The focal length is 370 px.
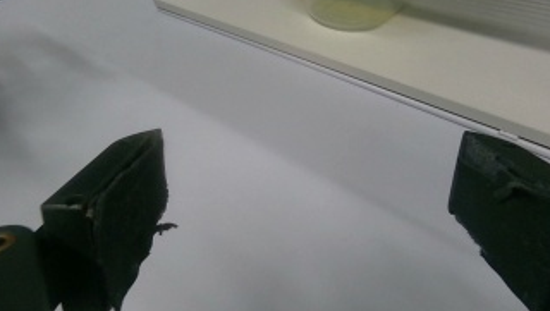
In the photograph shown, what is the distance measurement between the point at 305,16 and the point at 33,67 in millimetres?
248

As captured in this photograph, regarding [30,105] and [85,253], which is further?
[30,105]

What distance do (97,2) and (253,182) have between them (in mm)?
328

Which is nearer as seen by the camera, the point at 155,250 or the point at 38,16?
the point at 155,250

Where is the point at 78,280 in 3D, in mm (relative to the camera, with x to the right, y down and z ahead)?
(-35, 22, 67)

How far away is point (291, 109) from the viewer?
0.26 metres

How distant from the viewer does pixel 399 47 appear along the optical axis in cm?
26.7

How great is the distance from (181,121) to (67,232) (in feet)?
0.67

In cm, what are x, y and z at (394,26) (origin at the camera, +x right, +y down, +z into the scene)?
(9.3, -10.0, 28.6)

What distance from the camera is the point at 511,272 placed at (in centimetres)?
7.6

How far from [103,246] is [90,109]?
249 millimetres

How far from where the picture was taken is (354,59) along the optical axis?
0.869ft

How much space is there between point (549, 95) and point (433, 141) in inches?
2.83

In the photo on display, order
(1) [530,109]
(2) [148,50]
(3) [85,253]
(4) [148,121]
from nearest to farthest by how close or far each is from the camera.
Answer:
(3) [85,253] → (1) [530,109] → (4) [148,121] → (2) [148,50]

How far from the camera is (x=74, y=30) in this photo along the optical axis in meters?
0.37

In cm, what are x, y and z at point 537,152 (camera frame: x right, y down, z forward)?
(14.6, -0.2, 20.8)

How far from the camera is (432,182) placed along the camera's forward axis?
0.21m

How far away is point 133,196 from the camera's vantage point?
0.08 meters

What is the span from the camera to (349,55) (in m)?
0.27

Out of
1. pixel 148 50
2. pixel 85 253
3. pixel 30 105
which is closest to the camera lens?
pixel 85 253

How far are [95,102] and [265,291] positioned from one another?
0.20 metres

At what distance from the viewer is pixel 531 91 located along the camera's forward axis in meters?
0.22

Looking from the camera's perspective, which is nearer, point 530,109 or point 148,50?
point 530,109
